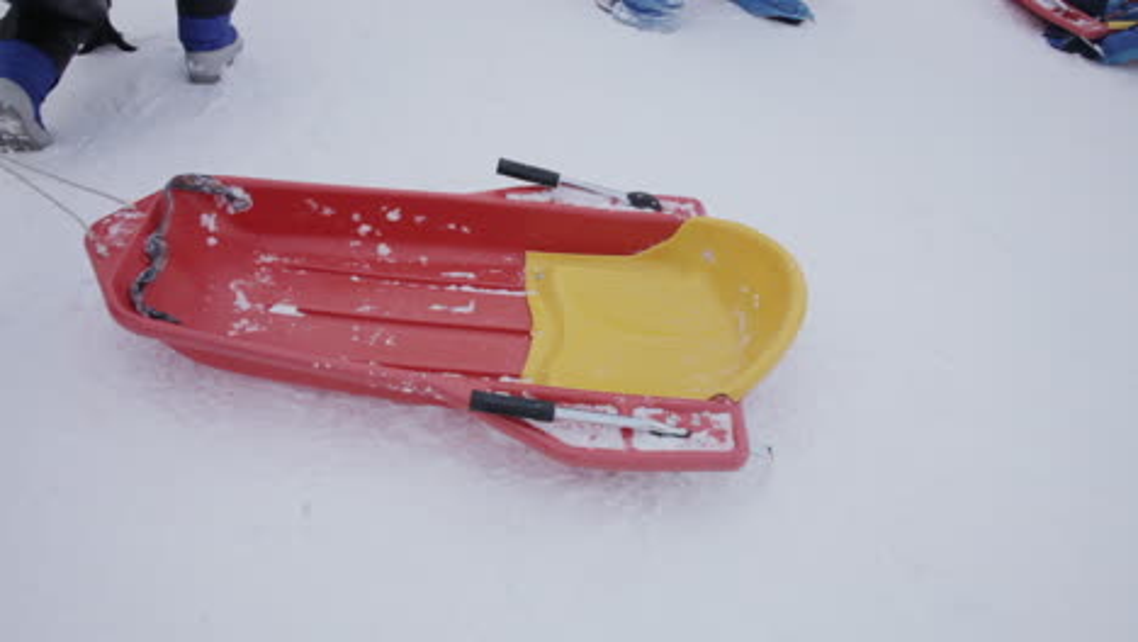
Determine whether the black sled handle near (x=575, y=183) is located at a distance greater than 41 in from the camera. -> Yes
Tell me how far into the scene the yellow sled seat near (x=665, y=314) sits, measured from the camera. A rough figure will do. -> Roughly 149 cm.
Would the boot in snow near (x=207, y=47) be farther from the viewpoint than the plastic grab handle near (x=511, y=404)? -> Yes
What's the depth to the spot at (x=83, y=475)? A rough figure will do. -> Approximately 127 cm.
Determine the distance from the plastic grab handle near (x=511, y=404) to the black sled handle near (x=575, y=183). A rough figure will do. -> Roughly 54 cm in a straight line.
